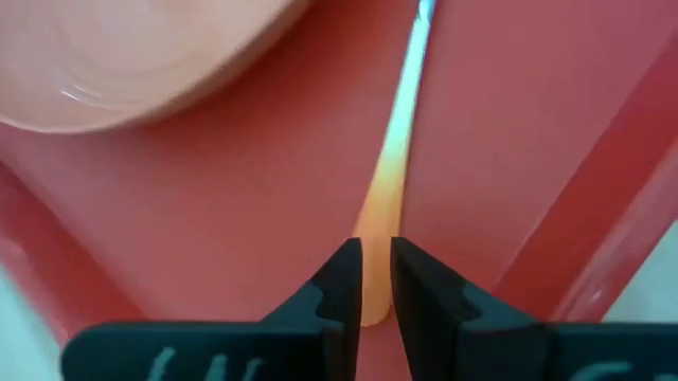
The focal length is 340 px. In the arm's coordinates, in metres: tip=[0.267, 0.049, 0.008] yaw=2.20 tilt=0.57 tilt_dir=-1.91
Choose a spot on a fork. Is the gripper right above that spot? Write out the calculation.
Fork: pixel (394, 159)
Spot straight below the gripper: (383, 247)
Offset right in the picture ~ 0.003 m
Offset up in the picture ~ 0.033 m
Picture right, in the arm's axes = (cos(yaw), sin(yaw)) = (cos(2.20), sin(2.20)) = (-0.589, 0.808)
Picture up, in the arm's axes = (-sin(yaw), cos(yaw)) = (-0.808, -0.589)
Move = offset right * picture right + offset up * picture up = 0.003 * (-0.589, 0.808) + 0.033 * (-0.808, -0.589) = (-0.028, -0.017) m
Goal = tip + move = (0.267, 0.049) + (-0.028, -0.017) = (0.239, 0.032) m
Distance to move = sqrt((-0.028)**2 + (-0.017)**2) = 0.033 m
Lined up (within 0.02 m)? 0.033 >= 0.02, so no
